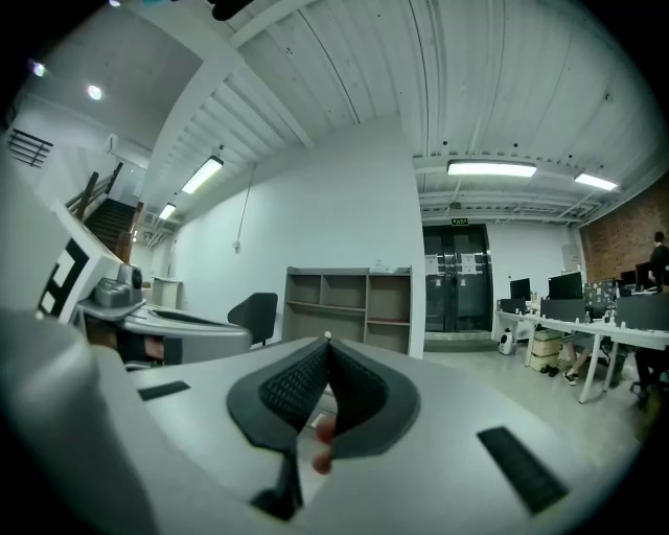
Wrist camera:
Seen from the camera, point (407, 189) lies at a depth of 102.6 cm.
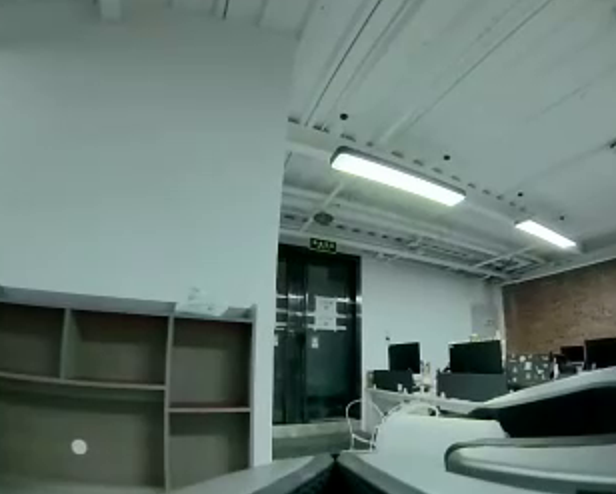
Seen from the camera, point (509, 327) lies at a depth of 460.3 cm.
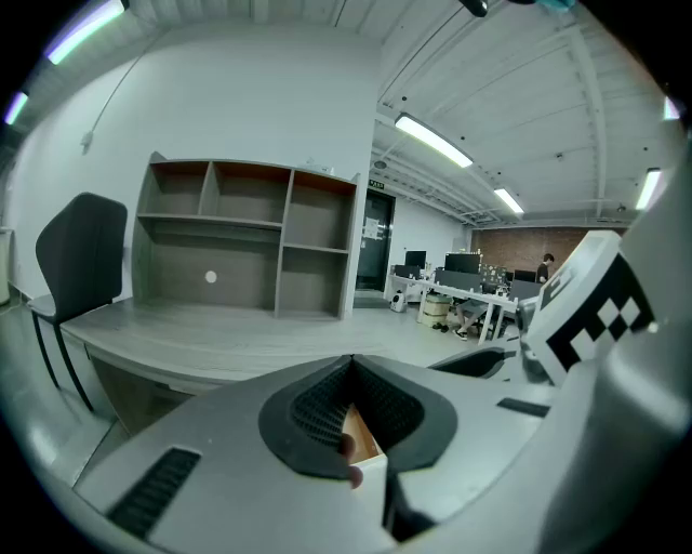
Seen from the camera, point (378, 147) lies at a depth of 217.7 cm.
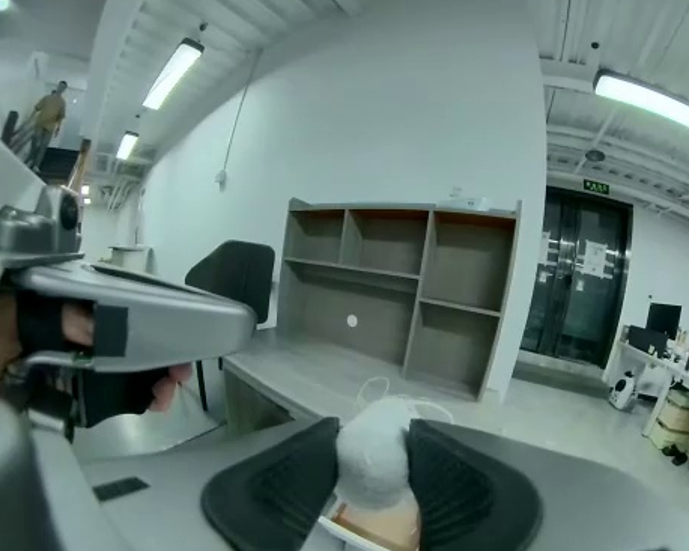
Seen from the camera, point (537, 422) lies at a depth of 130.8 cm.
